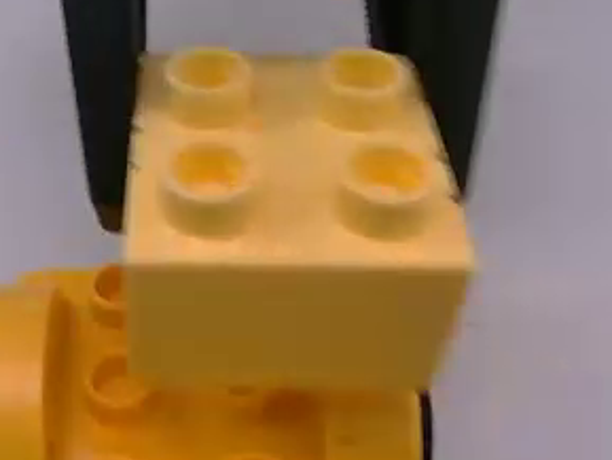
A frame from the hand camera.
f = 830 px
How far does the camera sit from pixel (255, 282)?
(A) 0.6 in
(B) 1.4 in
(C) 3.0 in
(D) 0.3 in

C

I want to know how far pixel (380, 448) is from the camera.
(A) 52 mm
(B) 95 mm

B

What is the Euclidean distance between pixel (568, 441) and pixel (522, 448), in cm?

0.8 cm.

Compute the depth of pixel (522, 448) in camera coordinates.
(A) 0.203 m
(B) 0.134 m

B

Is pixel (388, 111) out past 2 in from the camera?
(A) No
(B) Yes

B

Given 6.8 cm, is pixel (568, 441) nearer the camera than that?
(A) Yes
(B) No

B

